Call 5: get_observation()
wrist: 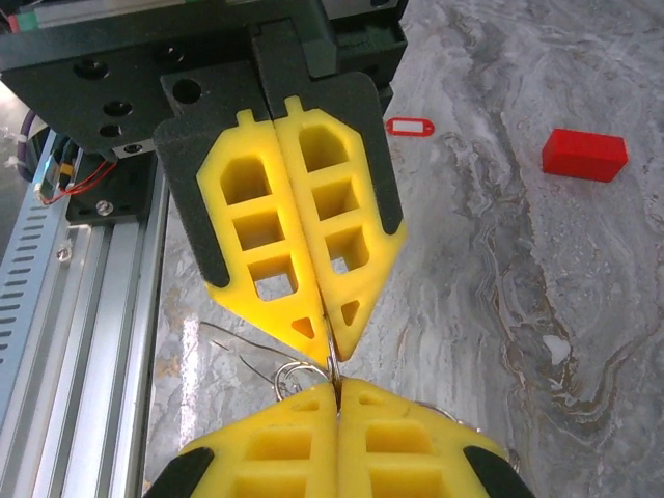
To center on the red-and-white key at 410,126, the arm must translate right.
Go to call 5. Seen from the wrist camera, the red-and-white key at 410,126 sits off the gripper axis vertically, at 1 cm up.
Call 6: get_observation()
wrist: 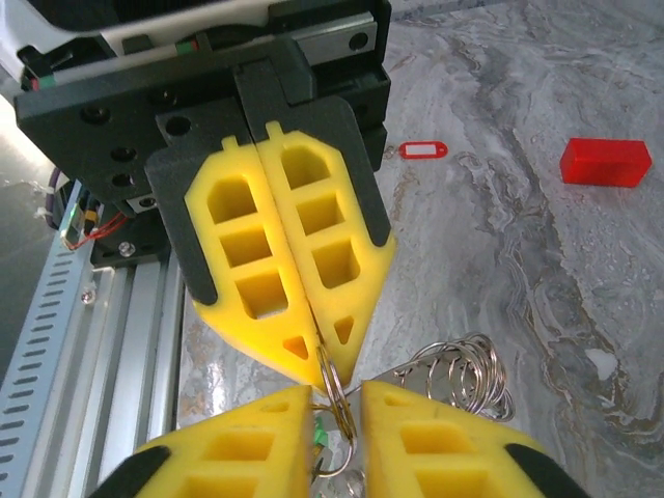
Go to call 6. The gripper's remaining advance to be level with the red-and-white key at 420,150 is 35 cm.
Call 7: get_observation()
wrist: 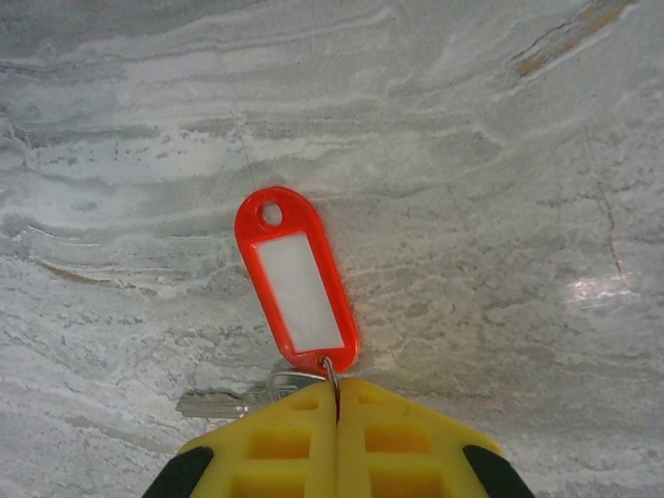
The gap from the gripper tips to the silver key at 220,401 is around 4 cm.
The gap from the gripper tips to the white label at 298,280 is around 3 cm.
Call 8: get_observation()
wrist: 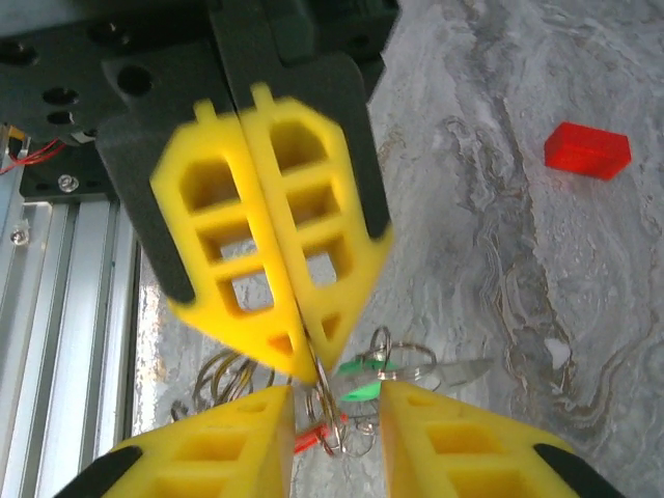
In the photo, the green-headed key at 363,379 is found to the right of the gripper.
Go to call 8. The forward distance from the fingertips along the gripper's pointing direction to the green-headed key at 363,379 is 13 cm.
